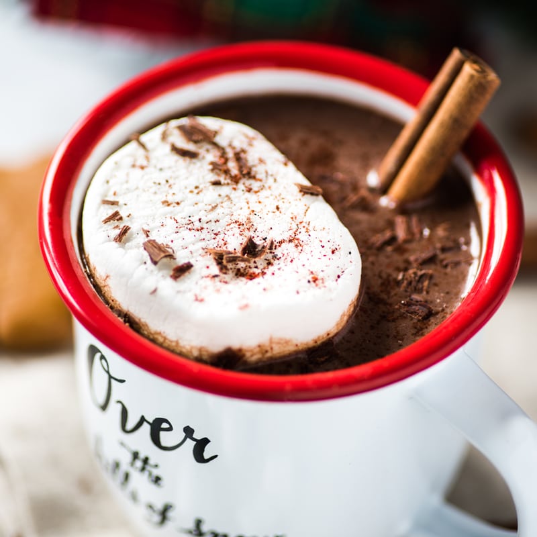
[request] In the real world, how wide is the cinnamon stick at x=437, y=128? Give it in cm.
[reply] 1.0 cm
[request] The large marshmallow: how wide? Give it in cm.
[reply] 3.8 cm
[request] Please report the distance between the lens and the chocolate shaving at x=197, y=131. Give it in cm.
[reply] 21.6 cm
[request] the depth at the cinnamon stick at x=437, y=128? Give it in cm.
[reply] 22.3 cm
